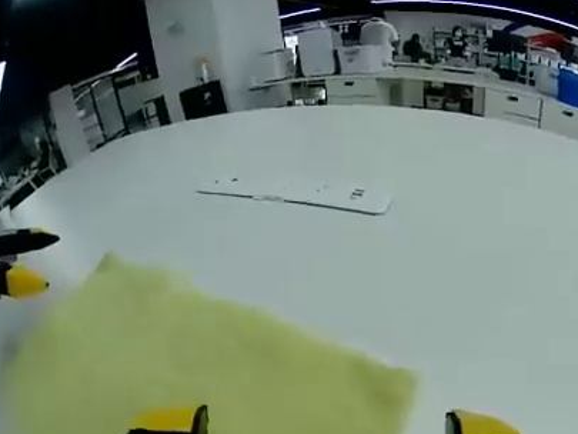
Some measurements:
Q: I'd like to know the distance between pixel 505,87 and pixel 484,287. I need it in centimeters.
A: Around 216.9 centimeters
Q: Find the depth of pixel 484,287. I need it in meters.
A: Around 0.196 meters
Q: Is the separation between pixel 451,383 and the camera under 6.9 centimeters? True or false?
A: False
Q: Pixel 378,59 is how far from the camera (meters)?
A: Around 2.064 meters
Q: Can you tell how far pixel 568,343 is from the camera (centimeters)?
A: Around 13.0 centimeters
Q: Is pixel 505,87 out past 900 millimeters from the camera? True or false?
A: True
